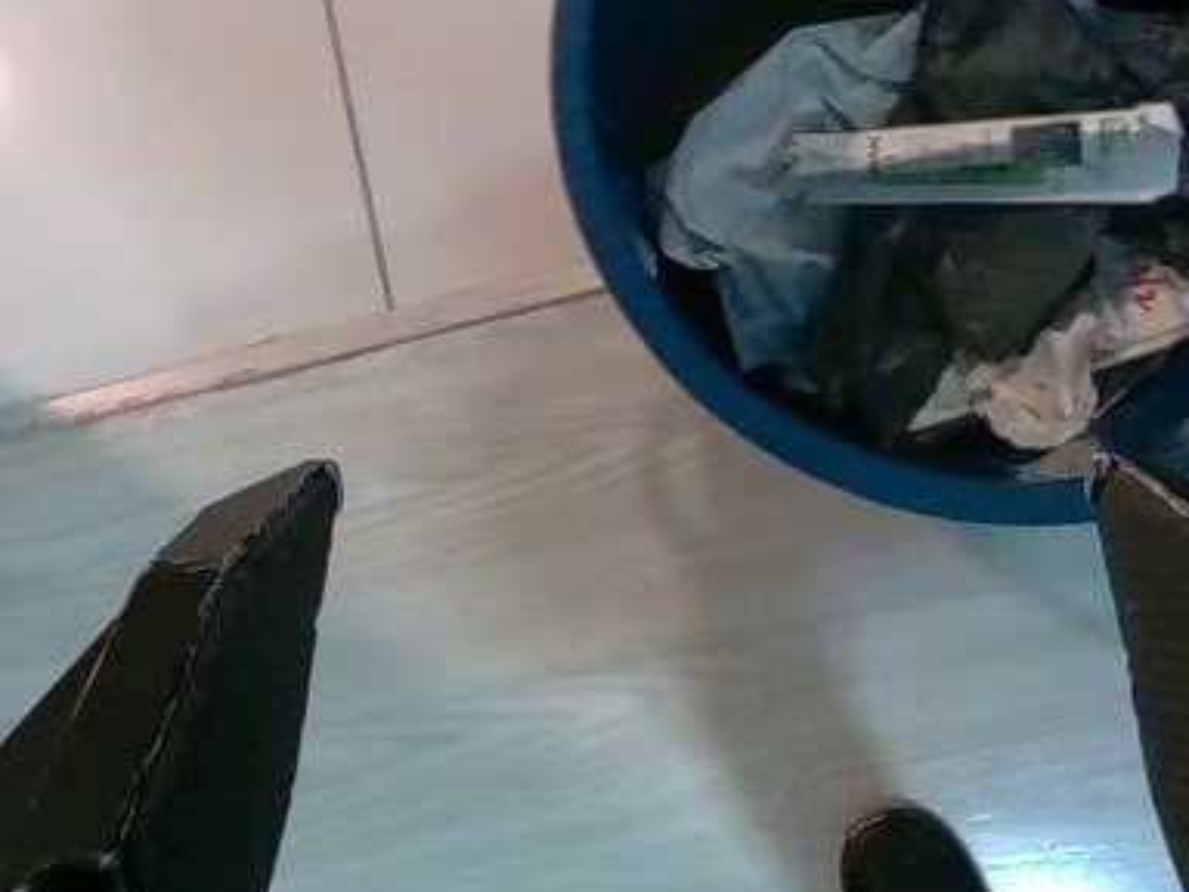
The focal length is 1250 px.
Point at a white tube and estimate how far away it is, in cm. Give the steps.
Location: (989, 153)
Endpoints: (791, 185), (1180, 151)
Apparent size = sqrt((1180 - 791)^2 + (185 - 151)^2) = 390 px
Real size ≈ 13.9 cm
Depth = focal length * real size / apparent size = 1250 * 13.9 / 390 = 44.6 cm
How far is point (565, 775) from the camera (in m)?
0.643
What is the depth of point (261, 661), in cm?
9.1
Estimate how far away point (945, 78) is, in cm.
47.9
